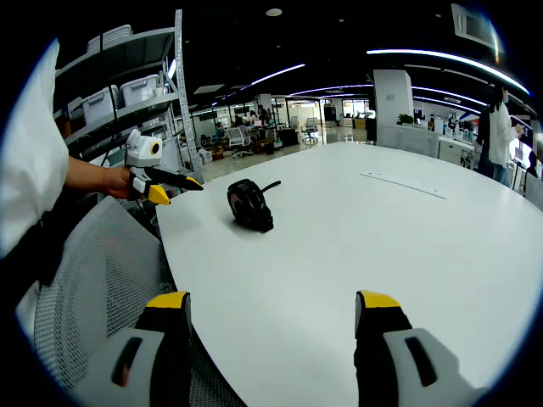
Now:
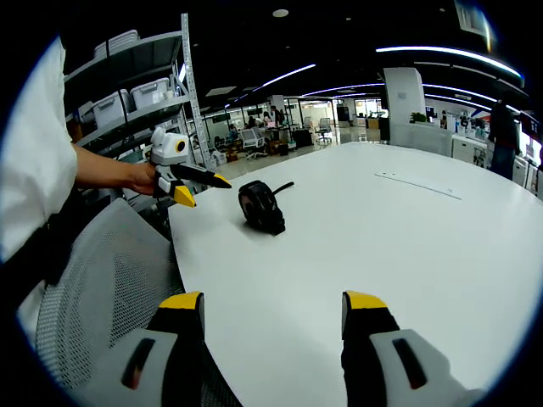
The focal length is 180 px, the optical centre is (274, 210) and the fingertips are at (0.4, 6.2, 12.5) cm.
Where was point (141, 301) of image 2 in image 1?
[132, 300]
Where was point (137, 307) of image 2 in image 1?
[129, 306]
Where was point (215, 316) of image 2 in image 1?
[207, 314]
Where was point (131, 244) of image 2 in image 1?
[121, 243]
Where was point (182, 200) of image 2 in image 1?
[160, 200]
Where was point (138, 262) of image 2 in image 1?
[129, 261]
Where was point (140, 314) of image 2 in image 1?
[132, 313]
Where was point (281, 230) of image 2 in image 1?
[269, 228]
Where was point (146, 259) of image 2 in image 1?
[136, 258]
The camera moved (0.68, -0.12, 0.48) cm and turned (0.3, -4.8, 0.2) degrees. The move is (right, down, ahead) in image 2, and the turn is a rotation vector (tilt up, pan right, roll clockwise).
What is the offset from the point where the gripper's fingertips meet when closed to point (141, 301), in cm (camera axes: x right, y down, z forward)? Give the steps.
Same point in image 1: (132, 300)
Lens distortion: too large to triangulate
Depth by eye ≈ 16.6 cm
Right of the camera ≈ -17.7 cm
Down from the camera ≈ 12.2 cm
Offset = (right, down, depth) − fingertips = (-17.7, 12.2, 16.6) − (0.4, 6.2, 12.5) = (-18.1, 6.0, 4.1) cm
Between the fingers? no
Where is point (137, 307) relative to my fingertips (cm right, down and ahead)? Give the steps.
Same point in image 1: (129, 306)
Lens distortion: too large to triangulate
Depth by eye ≈ 15.1 cm
Right of the camera ≈ -17.4 cm
Down from the camera ≈ 12.3 cm
Offset = (right, down, depth) − fingertips = (-17.4, 12.3, 15.1) − (0.4, 6.2, 12.5) = (-17.8, 6.1, 2.6) cm
Between the fingers? no
